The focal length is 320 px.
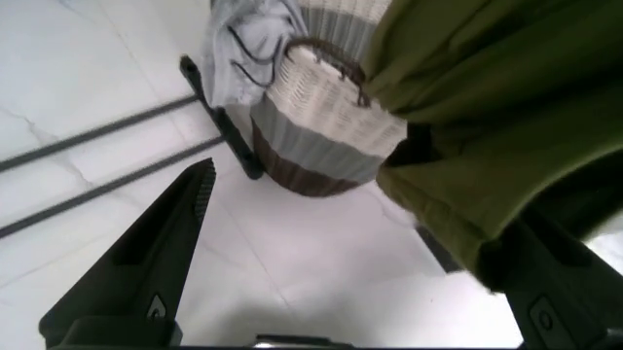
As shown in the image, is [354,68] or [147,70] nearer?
[354,68]

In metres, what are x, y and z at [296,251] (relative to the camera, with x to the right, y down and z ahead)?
(-0.035, 0.183, 0.784)

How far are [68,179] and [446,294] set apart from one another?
97.6 centimetres

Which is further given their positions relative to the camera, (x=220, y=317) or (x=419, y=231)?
(x=419, y=231)

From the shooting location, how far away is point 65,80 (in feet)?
2.628

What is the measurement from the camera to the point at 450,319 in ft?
2.709

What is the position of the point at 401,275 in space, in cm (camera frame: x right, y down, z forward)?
(23.9, 25.8, 83.2)

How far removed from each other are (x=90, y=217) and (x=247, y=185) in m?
0.356

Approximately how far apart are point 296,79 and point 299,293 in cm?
50.8

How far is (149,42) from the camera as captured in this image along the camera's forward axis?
910mm

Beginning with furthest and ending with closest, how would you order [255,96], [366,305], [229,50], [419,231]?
[419,231]
[366,305]
[255,96]
[229,50]

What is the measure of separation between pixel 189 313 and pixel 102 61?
70.0 cm

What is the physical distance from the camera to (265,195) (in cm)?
81.8

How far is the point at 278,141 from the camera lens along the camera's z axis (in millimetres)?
635

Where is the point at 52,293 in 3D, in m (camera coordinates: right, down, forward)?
(-0.514, 0.230, 0.623)

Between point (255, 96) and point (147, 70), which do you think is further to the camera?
point (147, 70)

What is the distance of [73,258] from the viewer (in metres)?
0.655

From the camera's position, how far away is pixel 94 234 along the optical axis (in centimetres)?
68.2

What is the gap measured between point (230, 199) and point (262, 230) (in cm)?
11.2

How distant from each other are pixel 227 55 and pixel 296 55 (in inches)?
3.91

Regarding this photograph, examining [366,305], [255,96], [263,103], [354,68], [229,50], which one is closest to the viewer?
[354,68]

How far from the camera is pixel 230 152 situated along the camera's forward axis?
0.840 meters

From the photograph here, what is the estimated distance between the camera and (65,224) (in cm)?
67.5
